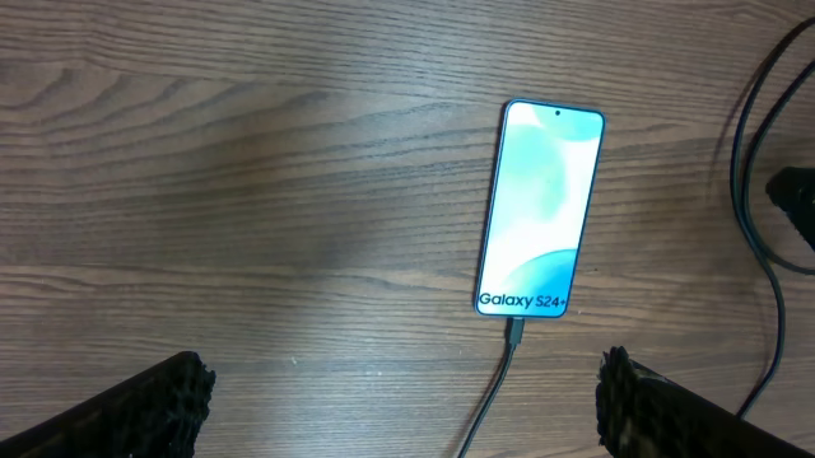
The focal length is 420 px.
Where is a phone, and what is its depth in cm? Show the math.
Pixel: (550, 141)
Edges: (522, 316), (556, 105)
Apparent size = √((556 − 522)² + (316 − 105)²) = 214 px
Physical size ≈ 15.7 cm
Depth = focal length × physical size ÷ apparent size = 420 × 15.7 ÷ 214 = 30.8 cm
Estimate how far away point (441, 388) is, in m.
0.330
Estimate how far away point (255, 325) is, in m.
0.294
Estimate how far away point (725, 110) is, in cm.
31.5
